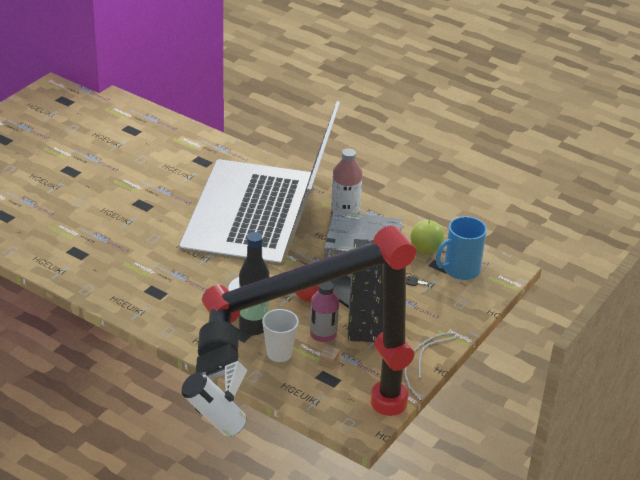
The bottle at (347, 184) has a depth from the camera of 9.9 feet.
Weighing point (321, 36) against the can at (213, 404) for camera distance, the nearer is the can at (213, 404).
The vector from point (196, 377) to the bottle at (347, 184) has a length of 2.6 feet.
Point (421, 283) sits 9.6 feet from the camera.
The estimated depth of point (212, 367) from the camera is 8.0 feet.
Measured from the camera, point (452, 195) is 15.1 feet away.
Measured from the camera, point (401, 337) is 8.2 feet away.
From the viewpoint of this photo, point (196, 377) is 7.8 feet away.
